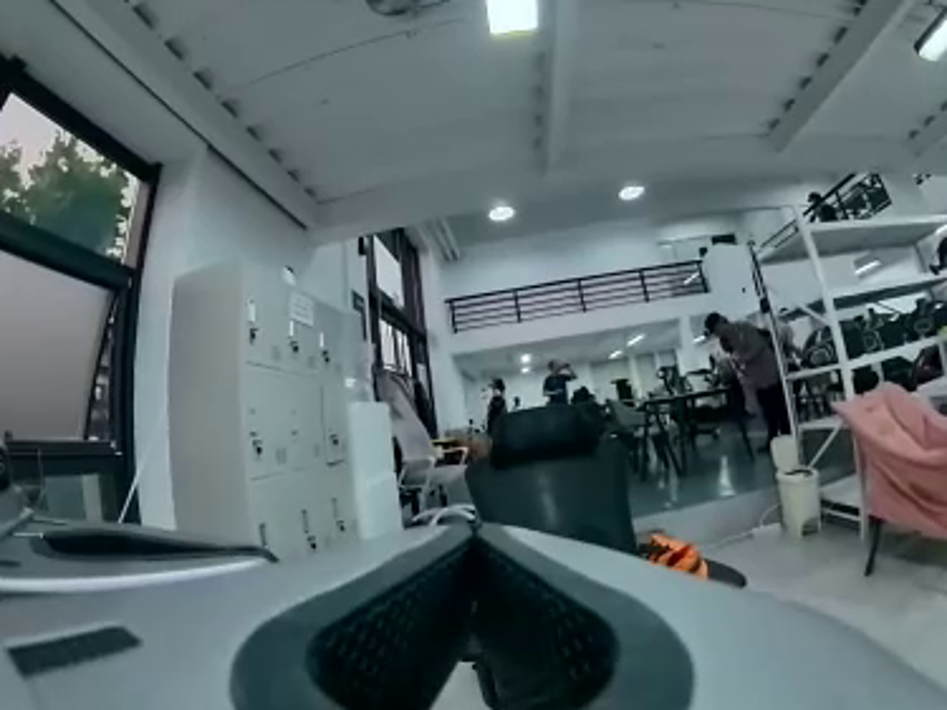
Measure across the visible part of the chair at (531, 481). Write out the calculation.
Actual size ≈ 51.2 cm
Edge pixels: (468, 481), (627, 481)
Size in the image = 627 − 468 = 159 px
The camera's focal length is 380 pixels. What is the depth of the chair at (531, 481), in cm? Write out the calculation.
Depth = focal length × actual size ÷ size in the image = 380 × 51.2 ÷ 159 = 122.4 cm
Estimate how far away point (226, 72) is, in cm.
148.5
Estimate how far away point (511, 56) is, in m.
1.75
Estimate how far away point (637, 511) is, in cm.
237.9
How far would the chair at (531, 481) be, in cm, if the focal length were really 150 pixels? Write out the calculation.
Depth = focal length × actual size ÷ size in the image = 150 × 51.2 ÷ 159 = 48.3 cm
